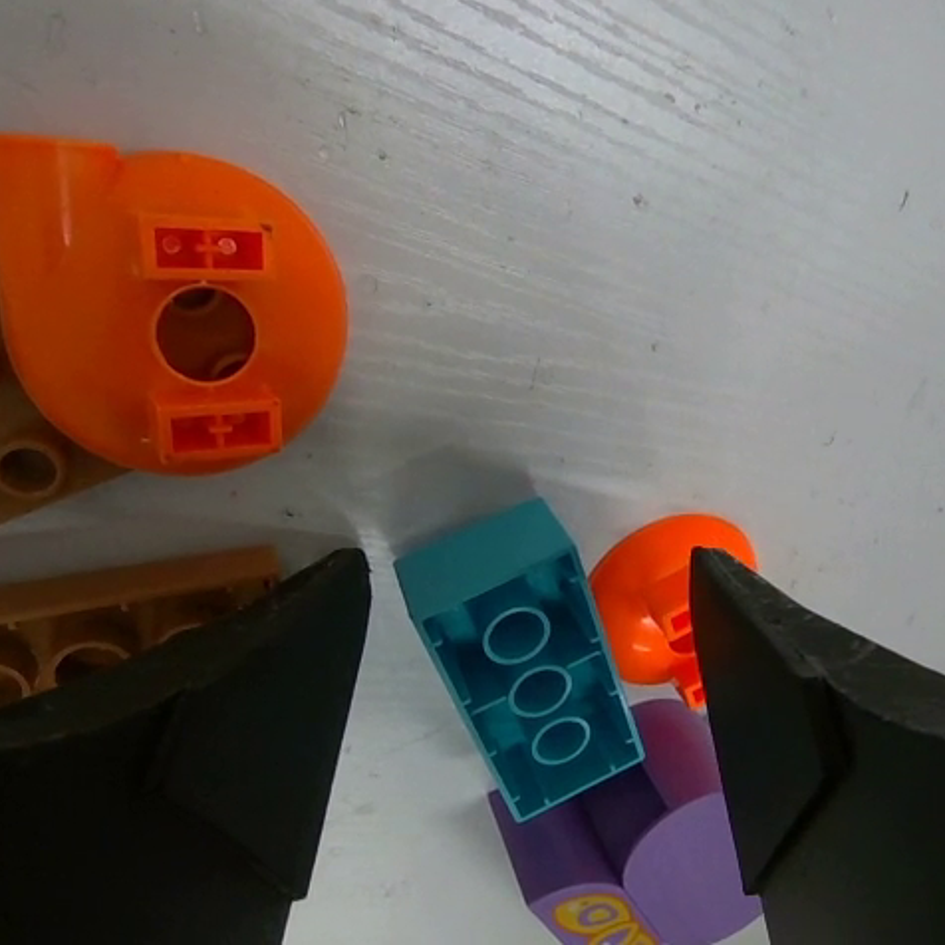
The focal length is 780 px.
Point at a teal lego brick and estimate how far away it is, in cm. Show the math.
Location: (501, 608)
Edges: (452, 694), (597, 621)
Span in the image = √((597 − 452)² + (694 − 621)²) = 162 px
Physical span ≈ 3.1 cm
Distance from the camera = focal length × physical span / span in the image = 780 × 3.1 / 162 = 14.9 cm
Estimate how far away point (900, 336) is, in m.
0.173
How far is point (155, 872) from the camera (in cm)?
7.3
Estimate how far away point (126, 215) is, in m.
0.099
